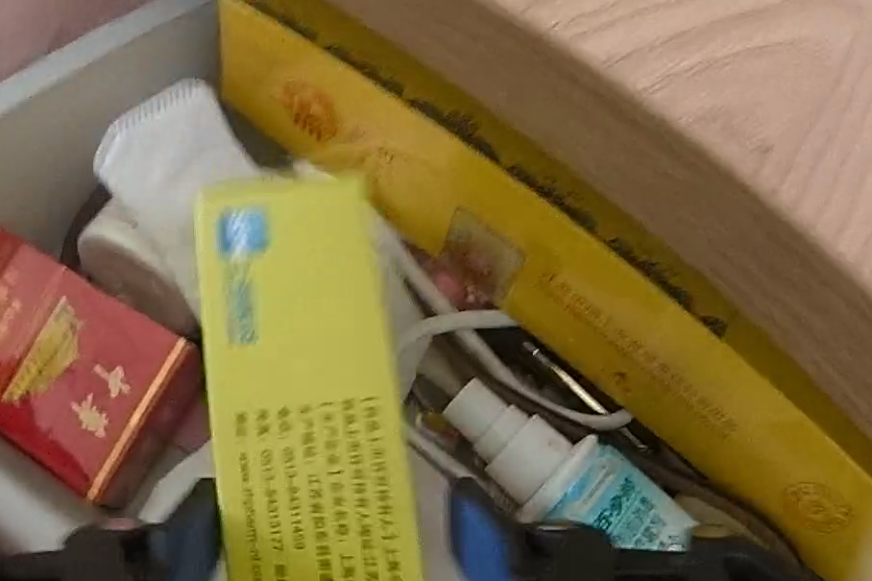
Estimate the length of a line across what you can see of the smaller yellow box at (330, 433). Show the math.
Physical size ~ 3.9 cm
Opposite edges: (214, 449), (400, 425)
Size in the image = sqrt((400 - 214)**2 + (449 - 425)**2) = 188 px
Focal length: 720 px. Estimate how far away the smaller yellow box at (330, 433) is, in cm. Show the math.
Depth = focal length * physical size / size in the image = 720 * 3.9 / 188 = 14.9 cm
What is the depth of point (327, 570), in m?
0.14
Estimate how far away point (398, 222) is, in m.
0.22
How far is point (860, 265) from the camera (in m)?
0.10
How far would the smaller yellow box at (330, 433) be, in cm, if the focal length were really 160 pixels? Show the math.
Depth = focal length * physical size / size in the image = 160 * 3.9 / 188 = 3.3 cm
